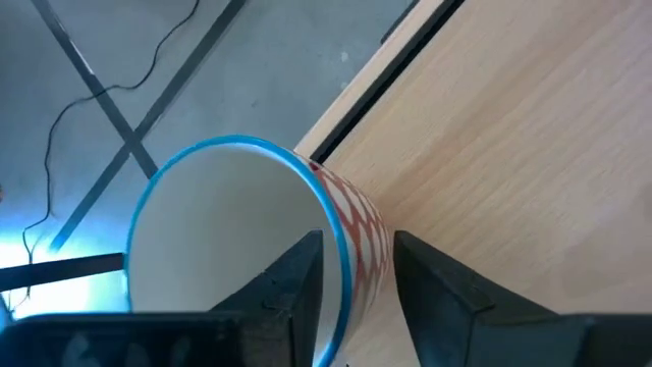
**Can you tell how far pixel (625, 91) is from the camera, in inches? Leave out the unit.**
6.0

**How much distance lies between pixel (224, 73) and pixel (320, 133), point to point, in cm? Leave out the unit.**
127.1

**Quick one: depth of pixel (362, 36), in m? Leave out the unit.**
1.153

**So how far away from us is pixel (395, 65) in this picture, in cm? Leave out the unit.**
20.6

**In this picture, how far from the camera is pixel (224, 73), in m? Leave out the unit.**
1.358

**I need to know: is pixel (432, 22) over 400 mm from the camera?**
No.

